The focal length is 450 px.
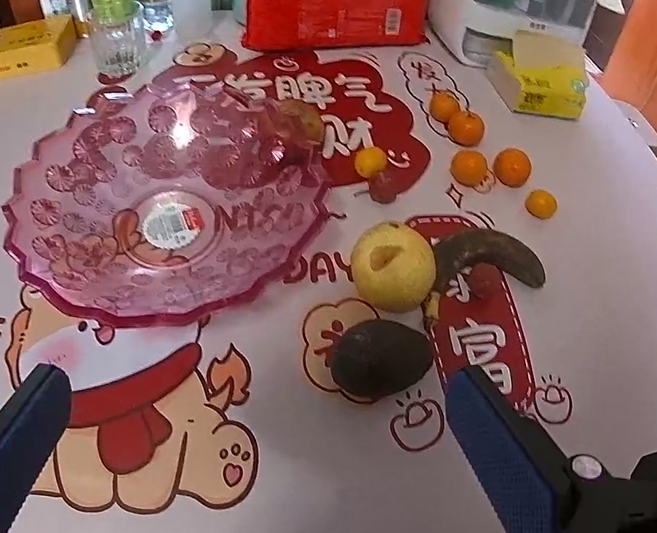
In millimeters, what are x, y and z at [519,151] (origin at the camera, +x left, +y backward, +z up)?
(-224, -472, 127)

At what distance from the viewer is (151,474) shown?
274mm

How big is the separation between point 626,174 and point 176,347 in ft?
2.111

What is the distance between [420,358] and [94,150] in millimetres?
355

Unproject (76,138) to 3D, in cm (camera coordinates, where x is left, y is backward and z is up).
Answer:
(24.3, -37.4, 12.5)

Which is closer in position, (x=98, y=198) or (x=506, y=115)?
(x=98, y=198)

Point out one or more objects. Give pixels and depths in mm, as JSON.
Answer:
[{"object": "tabletop", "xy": [329, 514], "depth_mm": 279}]

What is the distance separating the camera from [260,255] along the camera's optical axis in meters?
0.334

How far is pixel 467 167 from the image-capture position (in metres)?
0.457

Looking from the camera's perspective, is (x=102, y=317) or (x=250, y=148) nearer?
(x=102, y=317)

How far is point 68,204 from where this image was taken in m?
0.355

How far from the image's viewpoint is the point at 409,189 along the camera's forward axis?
1.519ft

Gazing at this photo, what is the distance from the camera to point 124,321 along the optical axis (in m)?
0.262

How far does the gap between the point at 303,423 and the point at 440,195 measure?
0.909 ft

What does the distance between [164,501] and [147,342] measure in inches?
4.98

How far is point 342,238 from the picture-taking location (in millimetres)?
414

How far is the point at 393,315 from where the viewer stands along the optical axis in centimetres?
37.5

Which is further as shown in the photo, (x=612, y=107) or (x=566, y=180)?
(x=612, y=107)
